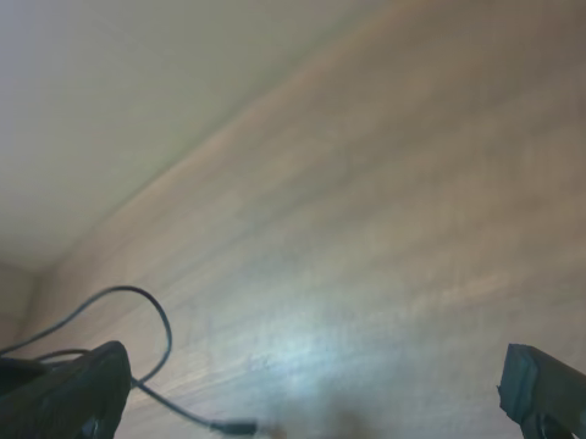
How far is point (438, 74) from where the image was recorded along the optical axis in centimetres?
37.4

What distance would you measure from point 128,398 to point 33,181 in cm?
44.9

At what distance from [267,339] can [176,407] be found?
13.7 cm

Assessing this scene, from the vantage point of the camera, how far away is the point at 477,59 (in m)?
0.350

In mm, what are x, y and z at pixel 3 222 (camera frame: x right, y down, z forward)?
(-562, 6, 808)

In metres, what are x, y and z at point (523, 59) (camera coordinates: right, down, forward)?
(0.194, -0.135, 0.317)

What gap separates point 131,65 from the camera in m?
0.548

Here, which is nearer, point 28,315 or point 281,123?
point 281,123

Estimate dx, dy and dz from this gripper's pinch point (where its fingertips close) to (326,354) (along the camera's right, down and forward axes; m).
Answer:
(0.021, 0.077, 0.232)

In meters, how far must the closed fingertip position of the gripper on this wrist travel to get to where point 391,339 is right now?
0.218

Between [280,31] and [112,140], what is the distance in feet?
1.080

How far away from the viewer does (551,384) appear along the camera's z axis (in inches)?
2.90

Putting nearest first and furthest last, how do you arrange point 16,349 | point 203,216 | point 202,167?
1. point 203,216
2. point 202,167
3. point 16,349

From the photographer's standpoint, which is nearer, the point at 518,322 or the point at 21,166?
the point at 518,322

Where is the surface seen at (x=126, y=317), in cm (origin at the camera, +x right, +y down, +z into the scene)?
(-23.4, 13.9, 57.6)

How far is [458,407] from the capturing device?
24.3 cm

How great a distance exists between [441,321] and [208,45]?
1.475 feet

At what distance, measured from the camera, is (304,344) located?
34.6 centimetres

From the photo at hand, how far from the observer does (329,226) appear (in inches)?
15.26

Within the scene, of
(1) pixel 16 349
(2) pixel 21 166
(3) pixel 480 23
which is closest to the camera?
(3) pixel 480 23

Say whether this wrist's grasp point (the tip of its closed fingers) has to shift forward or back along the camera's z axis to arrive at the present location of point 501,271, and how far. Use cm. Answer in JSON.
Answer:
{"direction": "forward", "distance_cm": 16.5}

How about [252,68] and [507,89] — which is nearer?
[507,89]

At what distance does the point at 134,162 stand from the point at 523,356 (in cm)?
70.4

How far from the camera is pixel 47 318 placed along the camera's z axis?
2.562 ft

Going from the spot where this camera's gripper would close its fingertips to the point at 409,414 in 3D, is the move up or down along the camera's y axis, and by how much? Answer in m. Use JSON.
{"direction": "down", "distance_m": 0.097}

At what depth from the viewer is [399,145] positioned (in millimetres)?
370

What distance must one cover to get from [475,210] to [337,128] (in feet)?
0.657
